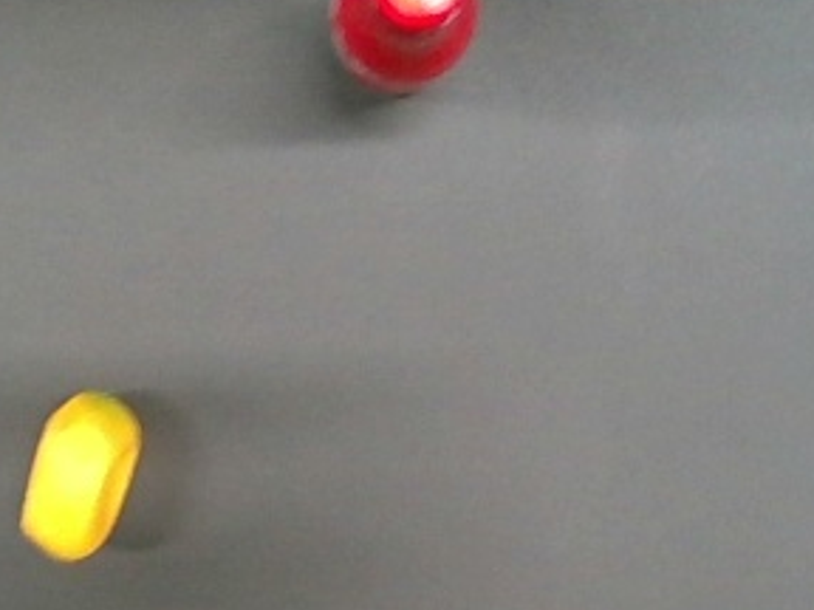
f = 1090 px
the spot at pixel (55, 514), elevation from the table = 4.1 cm
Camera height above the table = 51.7 cm
